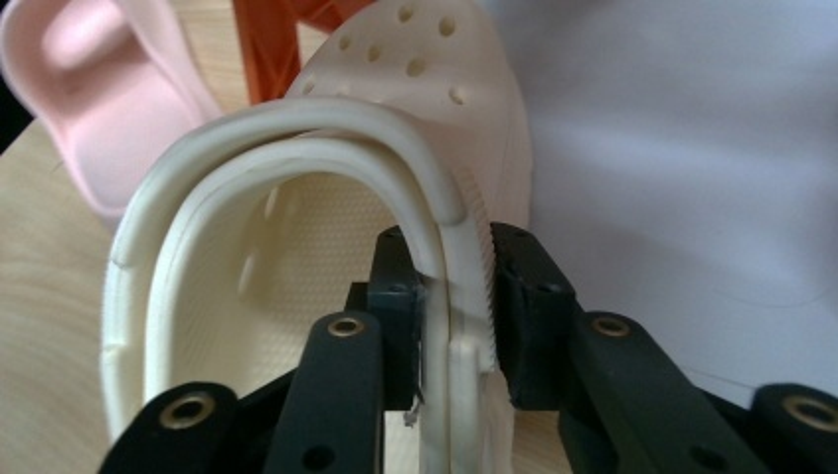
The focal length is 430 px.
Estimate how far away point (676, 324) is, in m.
0.142
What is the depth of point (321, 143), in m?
0.085
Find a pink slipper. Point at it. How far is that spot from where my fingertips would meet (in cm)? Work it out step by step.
Where the fingertips would meet: pixel (452, 261), depth ≈ 11.2 cm
Pink slipper: pixel (103, 78), depth ≈ 28.0 cm
Forward = object depth - fingertip depth = 28.0 - 11.2 = 16.8 cm
Right of the fingertips ≈ -21.5 cm
Down from the fingertips ≈ -11.1 cm
Straight-line distance = √(forward² + right² + down²) = √(16.8² + (-21.5)² + (-11.1)²) = 29.5 cm
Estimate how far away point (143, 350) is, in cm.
10.1
